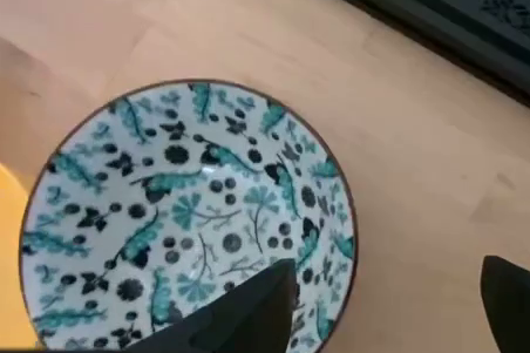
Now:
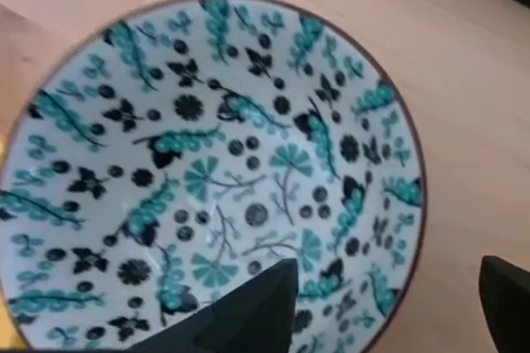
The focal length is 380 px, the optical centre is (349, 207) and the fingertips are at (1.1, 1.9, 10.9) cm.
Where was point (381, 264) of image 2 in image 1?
[324, 297]
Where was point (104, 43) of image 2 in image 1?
[110, 114]
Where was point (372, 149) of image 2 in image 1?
[324, 203]
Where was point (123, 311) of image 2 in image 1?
[122, 323]
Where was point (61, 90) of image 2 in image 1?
[74, 150]
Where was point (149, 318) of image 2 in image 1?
[142, 329]
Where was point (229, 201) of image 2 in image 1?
[209, 230]
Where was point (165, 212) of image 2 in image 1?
[156, 239]
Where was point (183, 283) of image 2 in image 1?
[170, 298]
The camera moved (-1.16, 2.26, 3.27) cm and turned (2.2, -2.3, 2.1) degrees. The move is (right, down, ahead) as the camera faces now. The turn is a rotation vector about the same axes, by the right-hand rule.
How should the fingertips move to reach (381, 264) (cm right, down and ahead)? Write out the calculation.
Match in image 1: (324, 297)
Lens distortion: small
Without the rotation = (324, 297) rotated by (-2.2, 2.3, -2.1) degrees = (343, 313)
Parallax in y = 313 - 264 = 49 px
Pixels from centre = 313 - 207 = 106 px
Depth = (focal length * move down - pixels from centre * move ahead) / parallax = (380 * 2.26 - 106 * 3.27) / 49 = (858.8 - 346.62) / 49 = 512.18 / 49 = 10.5 cm
Right of the camera = (x - centre x) * depth / focal length = (381 - 349) * 10.5 / 380 = 0.9 cm
Down from the camera = (y - centre y) * depth / focal length = (264 - 207) * 10.5 / 380 = 1.6 cm
From the fingertips = (right, down, depth) - fingertips = (0.9, 1.6, 10.5) - (1.1, 1.9, 10.9) = (-0.2, -0.3, -0.4) cm
Between the fingers? yes
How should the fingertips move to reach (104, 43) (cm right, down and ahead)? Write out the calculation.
Match in image 1: (110, 114)
Lens distortion: small
Without the rotation = (110, 114) rotated by (-2.2, 2.3, -2.1) degrees = (130, 140)
Parallax in y = 140 - 43 = 97 px
Pixels from centre = 140 - 207 = -67 px
Depth = (focal length * move down - pixels from centre * move ahead) / parallax = (380 * 2.26 - (-67) * 3.27) / 97 = (858.8 - (-219.09)) / 97 = 1077.89 / 97 = 11.1 cm
Right of the camera = (x - centre x) * depth / focal length = (104 - 349) * 11.1 / 380 = -7.2 cm
Down from the camera = (y - centre y) * depth / focal length = (43 - 207) * 11.1 / 380 = -4.8 cm
From the fingertips = (right, down, depth) - fingertips = (-7.2, -4.8, 11.1) - (1.1, 1.9, 10.9) = (-8.3, -6.7, 0.2) cm
Between the fingers? no
